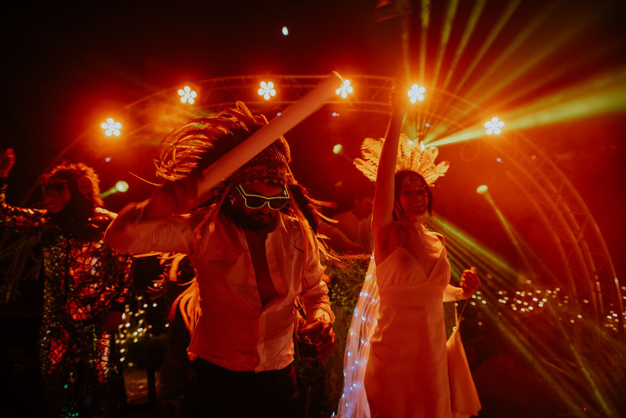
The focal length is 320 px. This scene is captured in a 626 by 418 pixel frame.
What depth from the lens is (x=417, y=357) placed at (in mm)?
2209

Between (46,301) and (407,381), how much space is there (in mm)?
3369

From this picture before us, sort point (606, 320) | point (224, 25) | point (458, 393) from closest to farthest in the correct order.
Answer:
point (458, 393), point (606, 320), point (224, 25)

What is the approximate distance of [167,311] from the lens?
3.95 metres

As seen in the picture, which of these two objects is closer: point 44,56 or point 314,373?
point 314,373

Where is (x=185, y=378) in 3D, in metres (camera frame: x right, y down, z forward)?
(-1.36, 1.82, 3.39)

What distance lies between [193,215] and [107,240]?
506 millimetres

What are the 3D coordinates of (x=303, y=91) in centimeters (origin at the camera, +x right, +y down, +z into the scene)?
(-23, -296, 795)

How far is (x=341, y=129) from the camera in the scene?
8.74 metres

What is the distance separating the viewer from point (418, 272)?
2311 mm

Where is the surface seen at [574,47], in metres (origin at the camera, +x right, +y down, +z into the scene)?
(7.10, -4.39, 8.56)

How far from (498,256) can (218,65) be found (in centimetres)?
996

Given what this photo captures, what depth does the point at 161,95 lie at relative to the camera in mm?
7602

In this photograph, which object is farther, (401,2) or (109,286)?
(109,286)

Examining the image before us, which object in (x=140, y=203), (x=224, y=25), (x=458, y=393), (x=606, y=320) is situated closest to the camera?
(x=140, y=203)

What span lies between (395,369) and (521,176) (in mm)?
8927

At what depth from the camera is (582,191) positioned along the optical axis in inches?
362

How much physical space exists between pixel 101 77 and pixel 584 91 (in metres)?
12.8

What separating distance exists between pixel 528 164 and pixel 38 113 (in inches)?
465

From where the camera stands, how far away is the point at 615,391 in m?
5.16

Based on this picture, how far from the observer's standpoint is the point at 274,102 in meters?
7.58

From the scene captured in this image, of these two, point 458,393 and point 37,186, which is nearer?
point 458,393

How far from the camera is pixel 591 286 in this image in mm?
6887
